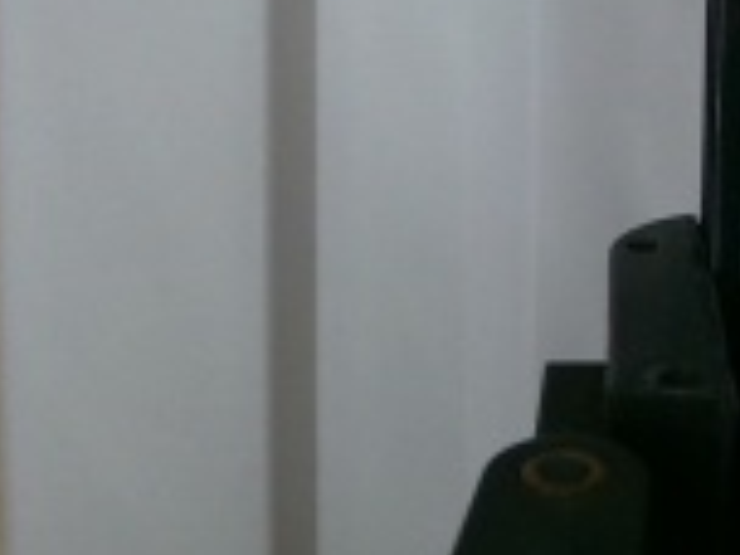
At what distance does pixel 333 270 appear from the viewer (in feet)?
0.626

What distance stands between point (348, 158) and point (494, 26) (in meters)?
0.034

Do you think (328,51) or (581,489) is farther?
(328,51)

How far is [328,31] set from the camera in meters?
0.186

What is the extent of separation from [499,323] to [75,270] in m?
0.074

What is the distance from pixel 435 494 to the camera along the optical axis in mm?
192

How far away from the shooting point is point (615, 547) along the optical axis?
0.210 ft

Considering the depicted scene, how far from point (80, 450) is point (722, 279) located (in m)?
0.142

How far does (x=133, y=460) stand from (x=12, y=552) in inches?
1.10

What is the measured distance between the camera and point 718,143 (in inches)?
3.56

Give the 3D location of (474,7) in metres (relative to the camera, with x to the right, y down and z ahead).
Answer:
(0.018, -0.046, 0.180)

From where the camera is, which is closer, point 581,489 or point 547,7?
point 581,489

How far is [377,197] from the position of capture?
188mm

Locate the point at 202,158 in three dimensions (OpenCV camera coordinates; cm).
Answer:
(-2.8, -2.1, 19.3)

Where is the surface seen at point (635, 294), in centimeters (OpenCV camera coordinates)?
(2.3, 0.2, 9.0)

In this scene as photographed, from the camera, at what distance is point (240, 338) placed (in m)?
0.196

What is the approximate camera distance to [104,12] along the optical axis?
194 mm

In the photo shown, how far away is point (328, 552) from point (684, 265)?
0.388ft

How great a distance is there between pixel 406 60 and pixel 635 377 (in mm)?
117

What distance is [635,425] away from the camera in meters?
0.075
